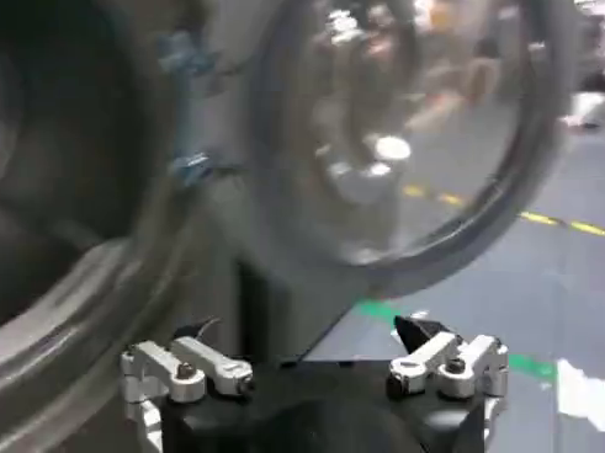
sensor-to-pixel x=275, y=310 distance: 0.83 meters
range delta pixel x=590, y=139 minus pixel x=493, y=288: 2.30 meters
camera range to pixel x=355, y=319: 1.11 meters
